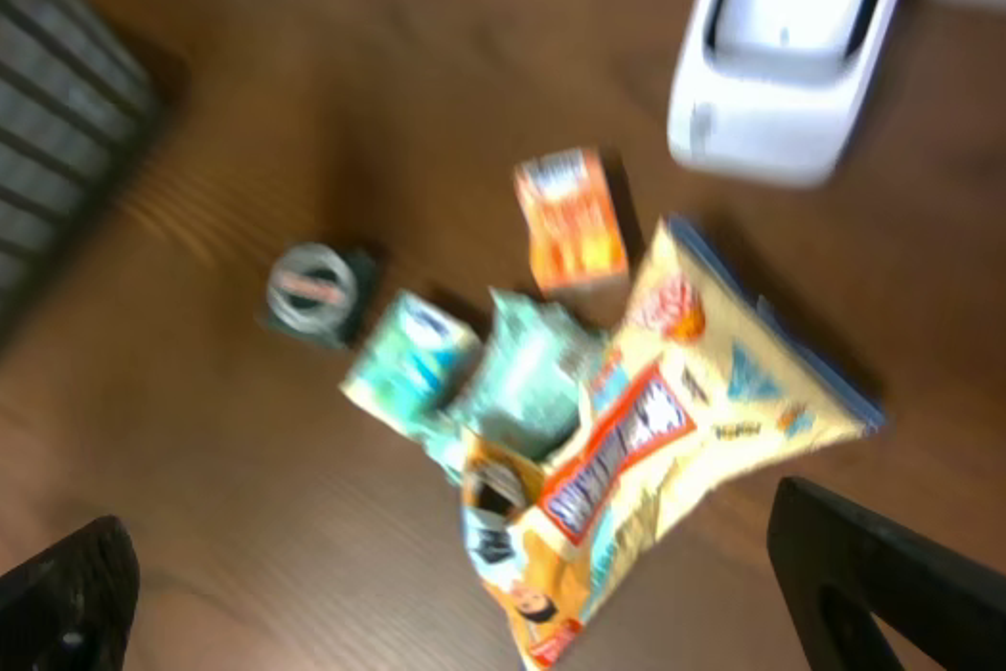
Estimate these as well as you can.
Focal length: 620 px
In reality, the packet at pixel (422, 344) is 2.2 inches wide.
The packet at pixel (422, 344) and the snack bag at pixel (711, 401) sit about 6.2 inches from each other.
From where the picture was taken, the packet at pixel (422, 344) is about 14.3 inches away.
